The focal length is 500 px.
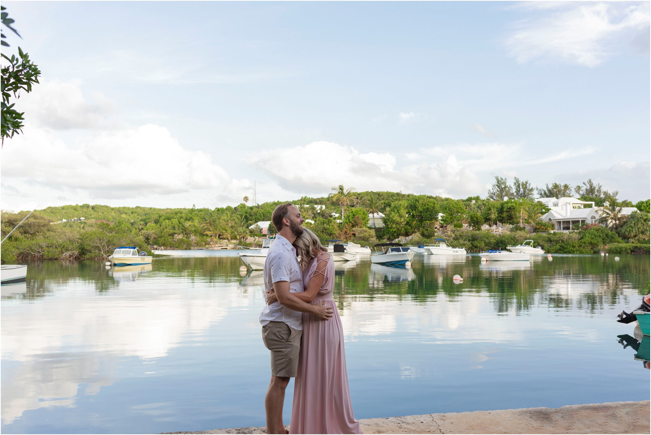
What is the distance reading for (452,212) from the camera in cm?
7231

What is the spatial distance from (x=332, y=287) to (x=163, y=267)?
30814 mm

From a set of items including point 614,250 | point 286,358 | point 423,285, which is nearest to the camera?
point 286,358

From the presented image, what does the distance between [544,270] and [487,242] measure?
111 ft

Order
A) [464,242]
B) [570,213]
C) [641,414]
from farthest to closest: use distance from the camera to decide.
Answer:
[570,213]
[464,242]
[641,414]

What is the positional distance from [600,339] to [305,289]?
8.10 meters

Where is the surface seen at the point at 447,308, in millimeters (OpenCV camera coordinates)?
(3329, 2484, 13703)

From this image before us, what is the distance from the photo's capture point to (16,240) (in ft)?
145

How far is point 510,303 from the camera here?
14742 mm

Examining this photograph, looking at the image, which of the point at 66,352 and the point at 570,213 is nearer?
the point at 66,352

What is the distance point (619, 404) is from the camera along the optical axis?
4.91m

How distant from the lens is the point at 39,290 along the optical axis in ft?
60.9

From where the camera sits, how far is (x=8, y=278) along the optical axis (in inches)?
852

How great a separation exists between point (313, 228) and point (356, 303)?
2172 inches

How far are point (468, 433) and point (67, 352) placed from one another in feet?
23.5

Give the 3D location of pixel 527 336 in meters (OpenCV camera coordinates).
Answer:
(3.96, 2.34, 9.82)

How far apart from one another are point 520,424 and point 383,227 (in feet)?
246

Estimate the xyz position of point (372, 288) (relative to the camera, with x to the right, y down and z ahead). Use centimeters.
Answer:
(183, 278, 1967)

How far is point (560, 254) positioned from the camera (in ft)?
178

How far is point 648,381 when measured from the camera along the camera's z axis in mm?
6840

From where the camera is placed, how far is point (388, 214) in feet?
245

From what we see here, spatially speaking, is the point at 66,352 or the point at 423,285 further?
the point at 423,285

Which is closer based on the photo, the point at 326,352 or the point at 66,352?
the point at 326,352
